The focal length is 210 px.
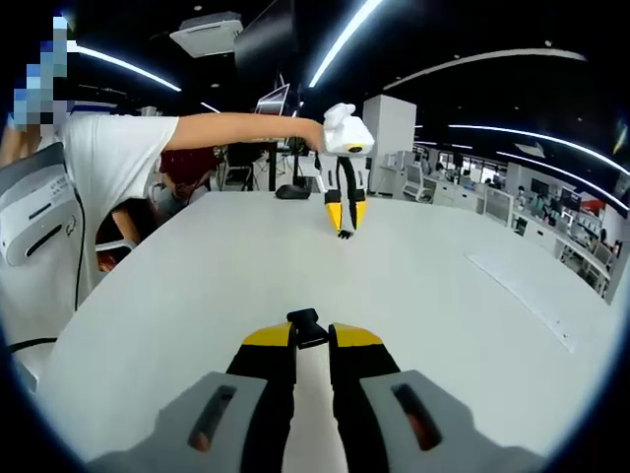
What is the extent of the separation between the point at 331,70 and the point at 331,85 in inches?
32.74

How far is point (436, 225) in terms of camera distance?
481mm

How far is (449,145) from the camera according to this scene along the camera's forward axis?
15.293 feet

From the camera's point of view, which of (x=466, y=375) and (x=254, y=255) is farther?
(x=254, y=255)

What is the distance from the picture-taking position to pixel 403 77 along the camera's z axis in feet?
9.663

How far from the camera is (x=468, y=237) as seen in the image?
16.29 inches

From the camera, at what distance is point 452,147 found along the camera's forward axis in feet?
15.155

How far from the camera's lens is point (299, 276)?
0.770 ft

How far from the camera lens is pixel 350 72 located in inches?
130.47

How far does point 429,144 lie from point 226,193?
638.4cm

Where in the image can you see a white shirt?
(118, 164)

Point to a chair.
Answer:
(123, 245)

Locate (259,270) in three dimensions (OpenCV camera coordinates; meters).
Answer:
(-0.065, 0.042, 0.237)

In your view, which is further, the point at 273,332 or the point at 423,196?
the point at 423,196

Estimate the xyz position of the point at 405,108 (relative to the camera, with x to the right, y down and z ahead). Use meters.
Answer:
(2.270, -3.159, 4.116)

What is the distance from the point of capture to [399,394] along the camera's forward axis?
4.8 centimetres

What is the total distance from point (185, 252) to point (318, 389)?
0.815 feet

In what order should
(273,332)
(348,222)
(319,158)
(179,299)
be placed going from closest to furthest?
(273,332) < (179,299) < (319,158) < (348,222)

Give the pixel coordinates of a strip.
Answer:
(522, 287)

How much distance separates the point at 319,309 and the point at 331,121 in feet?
0.830
